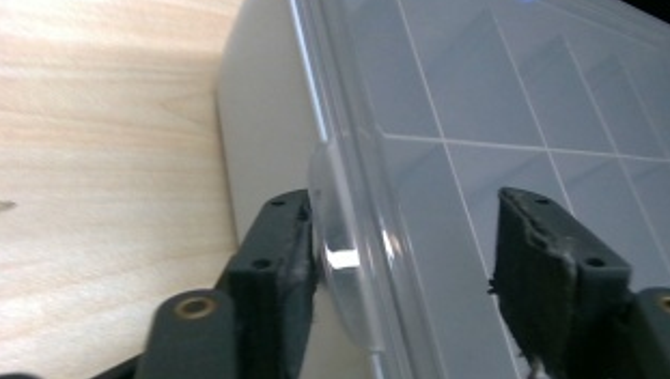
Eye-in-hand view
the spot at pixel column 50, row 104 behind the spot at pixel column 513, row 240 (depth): 70 mm.
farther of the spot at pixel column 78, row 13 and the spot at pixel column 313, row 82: The spot at pixel column 78, row 13.
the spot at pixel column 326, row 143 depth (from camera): 84 mm.
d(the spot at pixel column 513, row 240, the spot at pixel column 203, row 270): 108 mm.
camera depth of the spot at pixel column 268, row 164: 127 mm.
